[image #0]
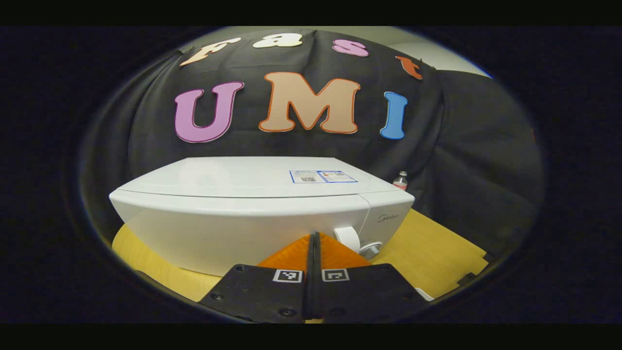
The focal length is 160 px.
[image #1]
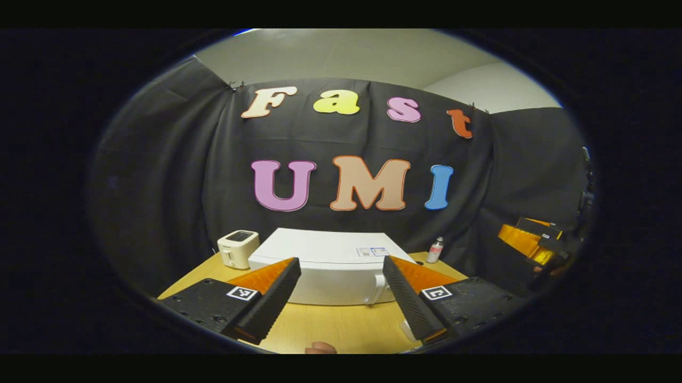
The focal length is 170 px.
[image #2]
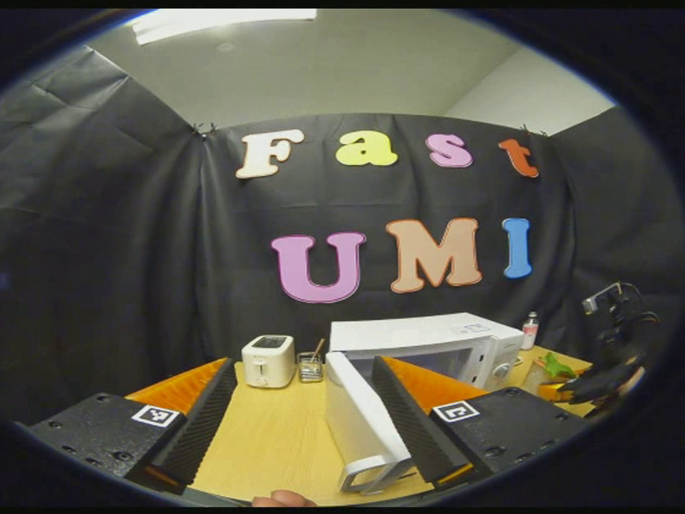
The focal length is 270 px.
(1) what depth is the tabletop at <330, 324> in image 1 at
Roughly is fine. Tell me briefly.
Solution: Its depth is about 278 millimetres.
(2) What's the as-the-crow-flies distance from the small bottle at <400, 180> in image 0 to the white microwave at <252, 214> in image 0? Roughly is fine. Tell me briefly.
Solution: 590 millimetres
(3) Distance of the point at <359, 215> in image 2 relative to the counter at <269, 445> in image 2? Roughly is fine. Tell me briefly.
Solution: Best guess: 778 millimetres.
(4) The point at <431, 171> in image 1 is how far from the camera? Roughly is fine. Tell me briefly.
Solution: The depth is 727 millimetres.
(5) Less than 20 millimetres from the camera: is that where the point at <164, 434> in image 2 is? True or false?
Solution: false
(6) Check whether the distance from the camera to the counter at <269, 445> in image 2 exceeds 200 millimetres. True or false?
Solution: true
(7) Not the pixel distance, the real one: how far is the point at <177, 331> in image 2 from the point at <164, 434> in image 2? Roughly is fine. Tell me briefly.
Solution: I'd say 827 millimetres.
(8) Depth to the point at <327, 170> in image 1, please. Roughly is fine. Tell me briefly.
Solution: Depth: 709 millimetres.
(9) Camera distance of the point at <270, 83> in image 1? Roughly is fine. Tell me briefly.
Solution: Depth: 594 millimetres.
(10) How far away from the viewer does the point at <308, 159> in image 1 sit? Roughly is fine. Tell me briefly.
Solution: 691 millimetres or so.
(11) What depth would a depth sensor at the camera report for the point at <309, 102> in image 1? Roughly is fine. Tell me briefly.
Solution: The point at <309, 102> in image 1 sits about 641 millimetres away.
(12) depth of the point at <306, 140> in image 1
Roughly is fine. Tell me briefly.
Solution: The camera is 677 millimetres from the point at <306, 140> in image 1.
